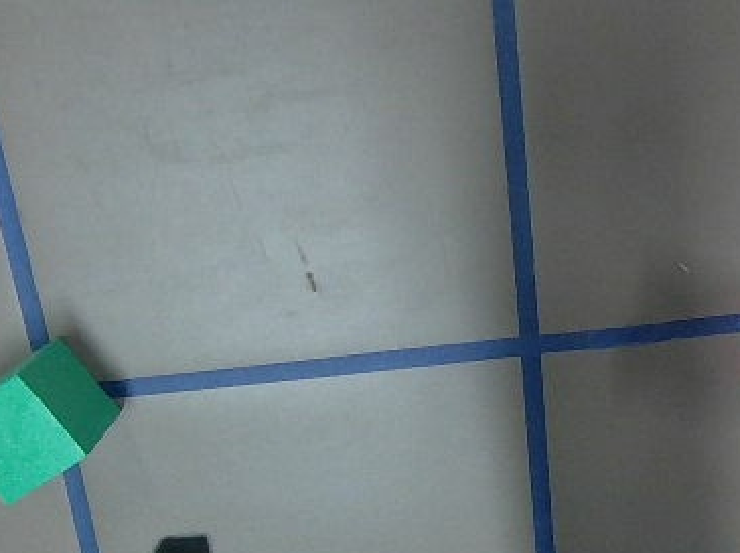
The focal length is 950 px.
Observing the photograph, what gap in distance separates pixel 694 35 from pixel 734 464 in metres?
0.214

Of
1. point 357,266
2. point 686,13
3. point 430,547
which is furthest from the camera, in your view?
point 430,547

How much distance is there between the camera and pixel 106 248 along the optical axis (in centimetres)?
46.2

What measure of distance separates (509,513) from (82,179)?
26.9 cm

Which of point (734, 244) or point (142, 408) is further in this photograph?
point (142, 408)

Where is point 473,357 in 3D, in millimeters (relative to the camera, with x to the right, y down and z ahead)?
(51, 40, 464)

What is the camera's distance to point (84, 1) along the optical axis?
0.432 meters

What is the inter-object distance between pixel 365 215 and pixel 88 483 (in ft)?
0.668

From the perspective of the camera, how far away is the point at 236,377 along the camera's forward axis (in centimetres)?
47.5

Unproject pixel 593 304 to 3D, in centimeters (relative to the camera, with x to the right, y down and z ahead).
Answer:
(10.8, 1.4, 45.3)

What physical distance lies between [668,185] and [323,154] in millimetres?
160

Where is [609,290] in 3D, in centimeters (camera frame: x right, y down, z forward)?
(11.5, 0.7, 45.0)

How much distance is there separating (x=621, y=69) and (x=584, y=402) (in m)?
0.161

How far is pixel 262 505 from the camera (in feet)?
1.620

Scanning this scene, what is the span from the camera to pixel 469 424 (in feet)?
1.555

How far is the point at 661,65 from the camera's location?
421mm

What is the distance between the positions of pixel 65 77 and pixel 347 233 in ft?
0.474

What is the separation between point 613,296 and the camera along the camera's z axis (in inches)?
17.75

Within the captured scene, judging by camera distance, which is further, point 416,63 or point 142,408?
point 142,408

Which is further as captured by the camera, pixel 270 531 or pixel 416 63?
pixel 270 531

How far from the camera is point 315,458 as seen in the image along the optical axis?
48.4 cm

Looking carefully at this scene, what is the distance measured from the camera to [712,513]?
478 millimetres

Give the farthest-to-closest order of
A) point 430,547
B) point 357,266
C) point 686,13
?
point 430,547 → point 357,266 → point 686,13
